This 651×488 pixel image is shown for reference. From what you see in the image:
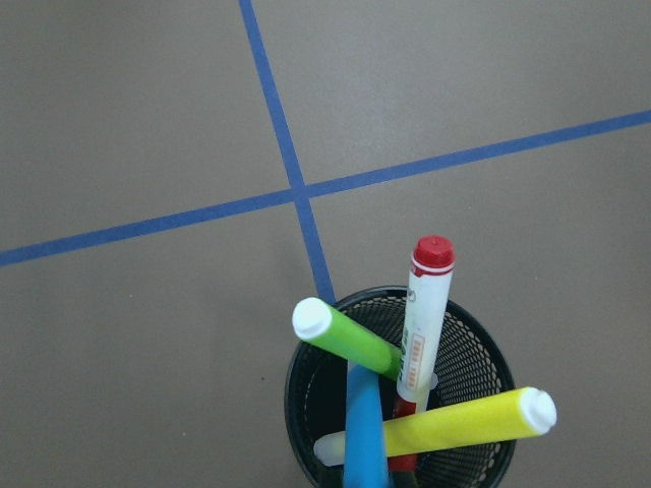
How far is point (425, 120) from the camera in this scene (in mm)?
343

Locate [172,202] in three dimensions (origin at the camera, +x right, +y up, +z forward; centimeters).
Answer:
(-10.3, 2.6, 31.5)

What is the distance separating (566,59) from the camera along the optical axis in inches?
14.46

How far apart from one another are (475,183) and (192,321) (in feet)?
0.686

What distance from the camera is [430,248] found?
0.148 m

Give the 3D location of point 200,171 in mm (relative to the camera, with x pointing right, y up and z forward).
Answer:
(-86, 49, 324)

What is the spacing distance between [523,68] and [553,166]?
0.087m

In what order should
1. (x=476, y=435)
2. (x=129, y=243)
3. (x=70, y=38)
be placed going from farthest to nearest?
(x=70, y=38)
(x=129, y=243)
(x=476, y=435)

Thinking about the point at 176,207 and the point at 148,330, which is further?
the point at 176,207

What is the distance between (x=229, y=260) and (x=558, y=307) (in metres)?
0.211

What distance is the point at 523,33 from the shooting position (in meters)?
0.376

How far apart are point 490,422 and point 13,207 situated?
31.7 centimetres

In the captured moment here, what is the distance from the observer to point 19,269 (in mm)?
296

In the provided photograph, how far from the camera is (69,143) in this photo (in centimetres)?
33.0

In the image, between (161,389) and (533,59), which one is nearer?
(161,389)

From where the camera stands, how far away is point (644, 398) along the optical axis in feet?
0.906

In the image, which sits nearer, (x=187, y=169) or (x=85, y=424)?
(x=85, y=424)

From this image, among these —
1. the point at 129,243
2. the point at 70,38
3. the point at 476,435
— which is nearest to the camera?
the point at 476,435

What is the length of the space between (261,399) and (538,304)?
18.0cm

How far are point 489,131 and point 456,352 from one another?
190 millimetres

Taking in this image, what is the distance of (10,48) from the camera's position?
35.9 cm

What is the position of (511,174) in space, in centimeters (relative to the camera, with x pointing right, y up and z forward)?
(13.0, 4.8, 32.9)

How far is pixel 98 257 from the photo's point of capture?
30.0cm
